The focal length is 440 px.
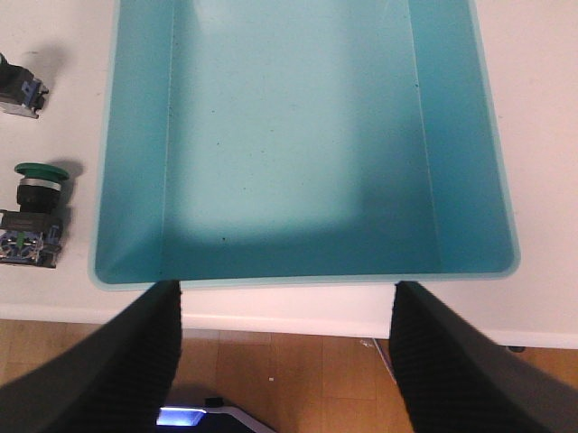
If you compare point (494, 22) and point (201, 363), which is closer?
point (494, 22)

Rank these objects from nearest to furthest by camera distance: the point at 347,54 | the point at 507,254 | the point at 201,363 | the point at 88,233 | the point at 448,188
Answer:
1. the point at 507,254
2. the point at 448,188
3. the point at 88,233
4. the point at 347,54
5. the point at 201,363

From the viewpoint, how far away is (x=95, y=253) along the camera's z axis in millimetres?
246

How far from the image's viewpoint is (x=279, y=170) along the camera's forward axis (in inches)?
14.23

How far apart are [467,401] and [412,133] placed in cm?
32.0

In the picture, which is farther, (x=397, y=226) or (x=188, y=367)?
(x=188, y=367)

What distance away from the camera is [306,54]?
39.0 cm

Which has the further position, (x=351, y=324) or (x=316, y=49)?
(x=316, y=49)

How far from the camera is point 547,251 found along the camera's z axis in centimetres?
34.9

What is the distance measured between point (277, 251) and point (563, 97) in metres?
0.28

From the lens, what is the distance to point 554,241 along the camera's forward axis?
1.153 ft

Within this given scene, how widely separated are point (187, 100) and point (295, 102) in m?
0.09

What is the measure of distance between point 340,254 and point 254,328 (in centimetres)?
8.6

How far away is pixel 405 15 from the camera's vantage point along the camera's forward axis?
0.40 m

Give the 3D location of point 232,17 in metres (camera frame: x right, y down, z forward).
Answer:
(-0.048, -0.169, 0.402)

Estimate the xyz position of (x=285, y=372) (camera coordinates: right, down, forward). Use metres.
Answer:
(0.000, 0.372, 1.001)

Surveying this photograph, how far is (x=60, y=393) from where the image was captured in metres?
0.07

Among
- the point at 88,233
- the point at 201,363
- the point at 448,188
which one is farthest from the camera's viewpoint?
the point at 201,363

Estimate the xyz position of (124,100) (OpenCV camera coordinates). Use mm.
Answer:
(-106, -69, 294)

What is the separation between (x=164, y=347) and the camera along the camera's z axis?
0.336 feet

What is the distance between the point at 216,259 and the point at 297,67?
18.0 cm

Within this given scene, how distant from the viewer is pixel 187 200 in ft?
1.17

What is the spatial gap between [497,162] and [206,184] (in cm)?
21.2
